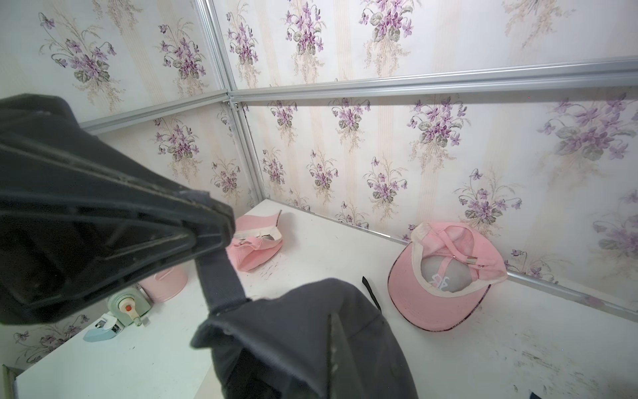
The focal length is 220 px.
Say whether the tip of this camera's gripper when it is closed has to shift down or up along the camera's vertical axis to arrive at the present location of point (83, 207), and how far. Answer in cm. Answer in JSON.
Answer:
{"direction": "up", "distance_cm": 4.8}

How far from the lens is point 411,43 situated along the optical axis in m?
0.45

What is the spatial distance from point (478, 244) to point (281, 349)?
1.954 feet

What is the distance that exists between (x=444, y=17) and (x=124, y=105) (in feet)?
2.48

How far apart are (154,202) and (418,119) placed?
0.54m

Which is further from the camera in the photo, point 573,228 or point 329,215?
point 329,215

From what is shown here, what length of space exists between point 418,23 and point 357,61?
141mm

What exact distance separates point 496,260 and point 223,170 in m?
0.85

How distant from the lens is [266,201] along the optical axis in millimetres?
921

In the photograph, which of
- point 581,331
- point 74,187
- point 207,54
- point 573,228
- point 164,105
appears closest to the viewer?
point 74,187

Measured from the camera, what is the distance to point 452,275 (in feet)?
1.67

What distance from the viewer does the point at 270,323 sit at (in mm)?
87

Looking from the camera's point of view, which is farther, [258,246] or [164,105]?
[164,105]

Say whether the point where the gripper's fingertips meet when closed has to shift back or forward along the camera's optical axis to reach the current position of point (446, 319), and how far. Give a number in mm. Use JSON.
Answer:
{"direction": "forward", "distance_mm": 319}

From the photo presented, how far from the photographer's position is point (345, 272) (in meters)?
0.57

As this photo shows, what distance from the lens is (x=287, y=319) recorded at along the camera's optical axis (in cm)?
8.9

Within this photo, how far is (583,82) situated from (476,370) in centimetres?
44.1

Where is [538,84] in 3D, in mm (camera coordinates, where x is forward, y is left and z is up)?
(344, -335, 163)

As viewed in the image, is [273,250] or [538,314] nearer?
[538,314]

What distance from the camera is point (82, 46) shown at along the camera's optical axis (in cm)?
49.9

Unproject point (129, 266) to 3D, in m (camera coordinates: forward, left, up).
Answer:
(0.096, 0.083, -0.028)

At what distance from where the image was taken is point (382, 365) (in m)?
0.07

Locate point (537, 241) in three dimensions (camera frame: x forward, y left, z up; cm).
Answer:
(48.3, -47.0, -8.8)

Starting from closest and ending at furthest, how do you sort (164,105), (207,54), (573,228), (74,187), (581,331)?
(74,187), (581,331), (573,228), (164,105), (207,54)

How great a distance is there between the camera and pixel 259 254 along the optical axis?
60.2 centimetres

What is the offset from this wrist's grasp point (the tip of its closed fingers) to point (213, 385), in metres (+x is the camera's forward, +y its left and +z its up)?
(0.300, 0.192, -0.259)

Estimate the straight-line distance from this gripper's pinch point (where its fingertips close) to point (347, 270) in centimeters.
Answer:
49.9
